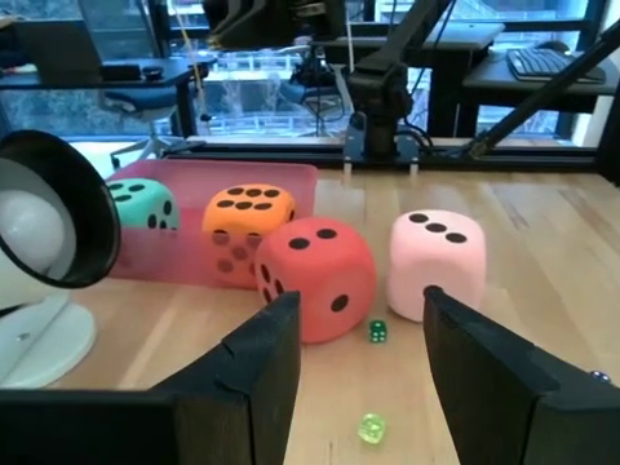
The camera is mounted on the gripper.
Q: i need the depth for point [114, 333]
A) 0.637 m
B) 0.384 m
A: B) 0.384 m
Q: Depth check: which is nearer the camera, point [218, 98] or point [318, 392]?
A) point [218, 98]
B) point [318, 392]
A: B) point [318, 392]
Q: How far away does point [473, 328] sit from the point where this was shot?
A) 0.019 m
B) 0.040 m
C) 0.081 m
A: C) 0.081 m
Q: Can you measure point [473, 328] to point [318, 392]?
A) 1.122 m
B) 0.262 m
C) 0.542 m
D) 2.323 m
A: B) 0.262 m
